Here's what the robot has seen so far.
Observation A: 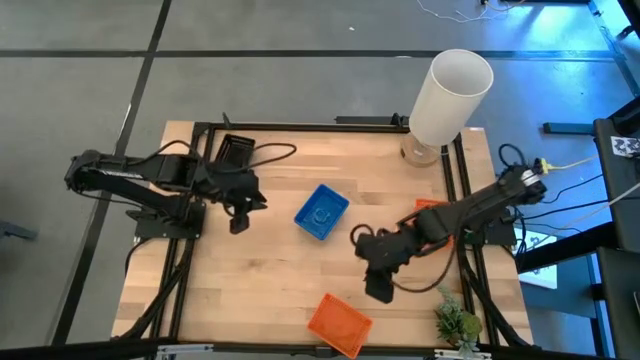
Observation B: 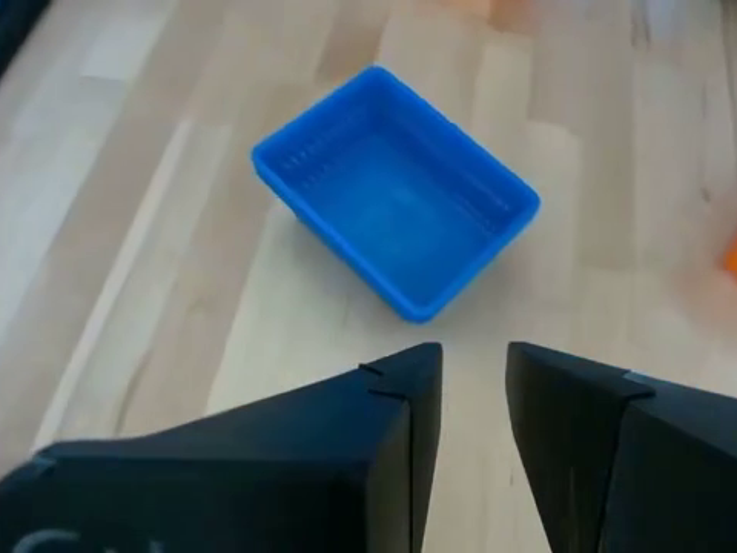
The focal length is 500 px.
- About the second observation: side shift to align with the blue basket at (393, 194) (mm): 39 left
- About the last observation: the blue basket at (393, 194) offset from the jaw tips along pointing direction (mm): 287
